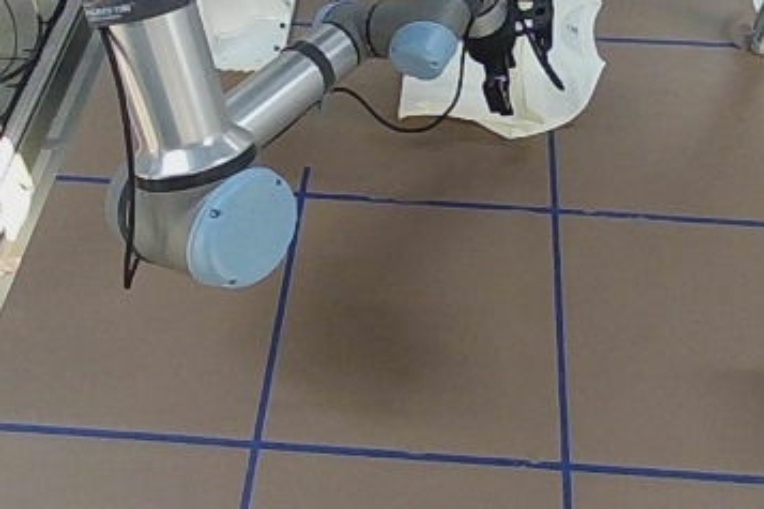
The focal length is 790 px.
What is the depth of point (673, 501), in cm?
98.1
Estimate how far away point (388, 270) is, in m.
1.171
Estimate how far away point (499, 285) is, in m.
1.159
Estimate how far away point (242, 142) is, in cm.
72.8
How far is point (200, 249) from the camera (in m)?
0.708
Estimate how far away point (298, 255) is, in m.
1.186
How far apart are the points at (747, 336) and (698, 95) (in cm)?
47.0
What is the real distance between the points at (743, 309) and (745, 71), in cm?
49.3
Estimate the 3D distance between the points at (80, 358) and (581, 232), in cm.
74.8
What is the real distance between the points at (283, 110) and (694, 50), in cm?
85.9
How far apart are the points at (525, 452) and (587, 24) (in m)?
0.829
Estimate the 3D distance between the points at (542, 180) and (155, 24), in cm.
75.1
